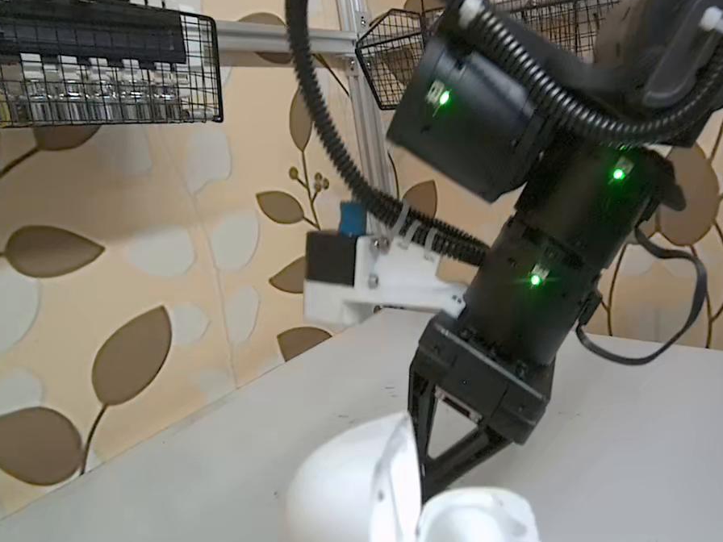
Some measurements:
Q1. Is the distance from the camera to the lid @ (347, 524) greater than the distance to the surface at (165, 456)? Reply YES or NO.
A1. NO.

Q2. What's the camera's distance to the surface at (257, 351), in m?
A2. It's 0.805 meters away.

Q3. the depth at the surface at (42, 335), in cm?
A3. 62.8 centimeters.

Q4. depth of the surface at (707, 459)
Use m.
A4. About 0.408 meters from the camera.

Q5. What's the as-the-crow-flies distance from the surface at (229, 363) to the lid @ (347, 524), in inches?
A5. I'd say 28.6 inches.

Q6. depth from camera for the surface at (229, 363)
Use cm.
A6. I'd say 77.6 centimeters.

